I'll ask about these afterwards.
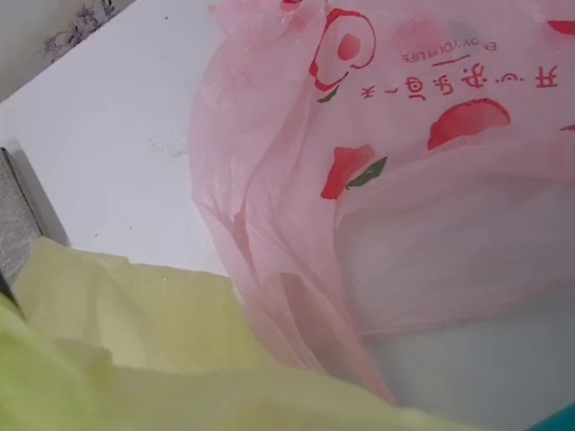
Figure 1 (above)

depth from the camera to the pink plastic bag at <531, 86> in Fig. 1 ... 0.444 m.
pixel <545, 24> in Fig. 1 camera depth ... 0.465 m.
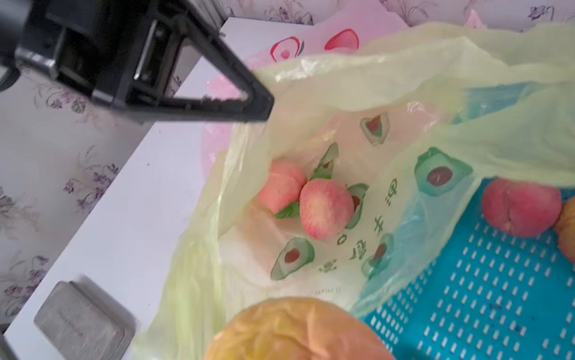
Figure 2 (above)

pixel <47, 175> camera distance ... 0.593 m.
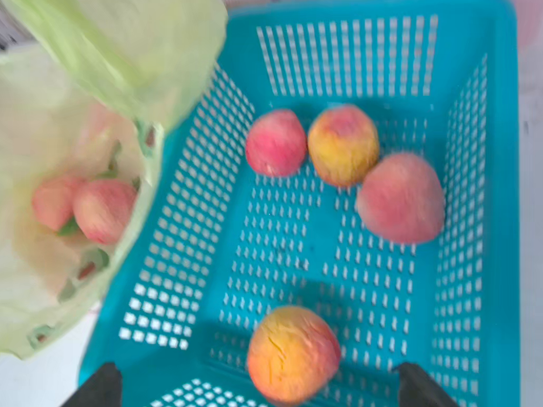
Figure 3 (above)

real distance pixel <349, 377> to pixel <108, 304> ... 0.199 m.
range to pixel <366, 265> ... 0.326 m.
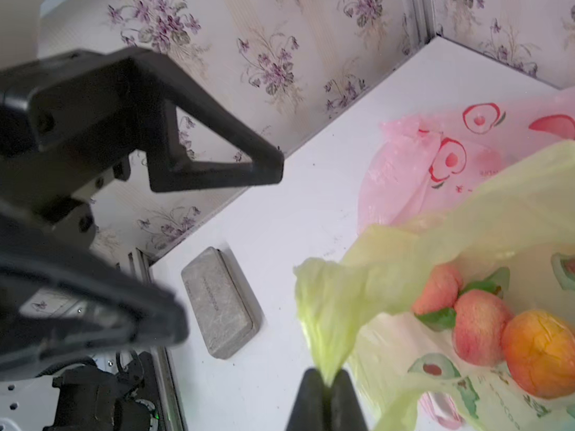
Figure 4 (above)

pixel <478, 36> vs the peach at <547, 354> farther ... Pixel <478, 36>.
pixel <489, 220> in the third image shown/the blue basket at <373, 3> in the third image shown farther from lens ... The blue basket at <373, 3> in the third image shown.
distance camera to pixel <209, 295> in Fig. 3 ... 0.352 m.
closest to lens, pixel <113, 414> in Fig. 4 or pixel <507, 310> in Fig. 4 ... Pixel <507, 310> in Fig. 4.
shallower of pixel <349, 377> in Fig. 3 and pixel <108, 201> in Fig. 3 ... Pixel <349, 377> in Fig. 3.
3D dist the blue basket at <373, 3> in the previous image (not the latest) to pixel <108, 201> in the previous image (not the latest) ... 0.313 m.
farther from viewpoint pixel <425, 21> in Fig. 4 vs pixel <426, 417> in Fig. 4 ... Pixel <425, 21> in Fig. 4.
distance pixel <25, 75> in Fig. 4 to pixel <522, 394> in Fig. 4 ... 0.390 m.
